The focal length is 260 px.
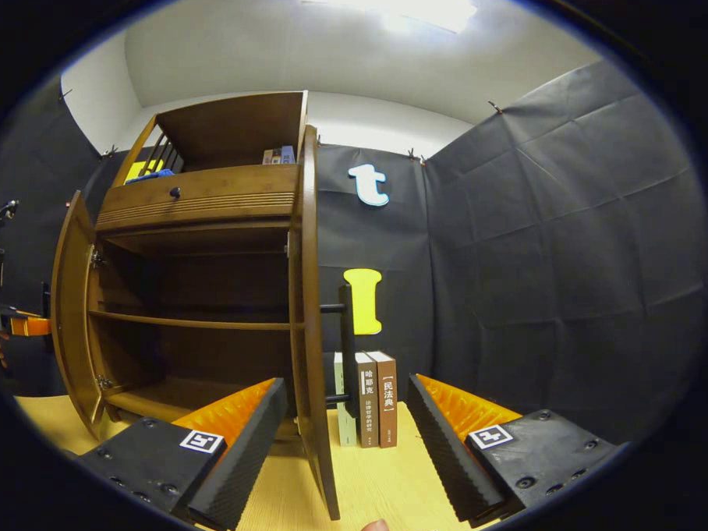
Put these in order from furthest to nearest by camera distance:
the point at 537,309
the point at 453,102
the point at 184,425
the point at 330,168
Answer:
the point at 453,102, the point at 330,168, the point at 537,309, the point at 184,425

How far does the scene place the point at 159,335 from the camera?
25.42 inches

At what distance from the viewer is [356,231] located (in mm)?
1177

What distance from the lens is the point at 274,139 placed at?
86.3 cm

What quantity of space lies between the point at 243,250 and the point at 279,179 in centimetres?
30.8

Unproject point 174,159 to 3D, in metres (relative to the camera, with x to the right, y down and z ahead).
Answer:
(-0.792, -0.541, 0.801)

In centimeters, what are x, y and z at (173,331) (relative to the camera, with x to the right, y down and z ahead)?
(-61.8, 26.0, 66.7)

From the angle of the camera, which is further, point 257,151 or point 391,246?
point 391,246

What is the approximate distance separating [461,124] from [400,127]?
96.9 cm

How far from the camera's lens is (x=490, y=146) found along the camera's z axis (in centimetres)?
87.7

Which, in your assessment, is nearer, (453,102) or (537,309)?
(537,309)

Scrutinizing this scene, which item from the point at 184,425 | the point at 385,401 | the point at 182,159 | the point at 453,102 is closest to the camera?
the point at 184,425

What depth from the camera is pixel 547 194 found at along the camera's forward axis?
0.626m

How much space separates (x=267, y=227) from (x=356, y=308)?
70.0cm

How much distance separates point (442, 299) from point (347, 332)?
39.46 inches

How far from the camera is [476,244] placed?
0.960 meters

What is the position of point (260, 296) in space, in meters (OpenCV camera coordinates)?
(-0.302, 0.114, 0.757)

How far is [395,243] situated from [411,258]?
4.44 inches

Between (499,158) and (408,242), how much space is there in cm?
64.2

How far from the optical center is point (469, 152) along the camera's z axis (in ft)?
3.318

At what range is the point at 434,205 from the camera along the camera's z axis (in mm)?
1249

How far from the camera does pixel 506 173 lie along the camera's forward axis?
80.2cm

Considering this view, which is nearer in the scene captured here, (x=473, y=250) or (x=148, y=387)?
(x=148, y=387)
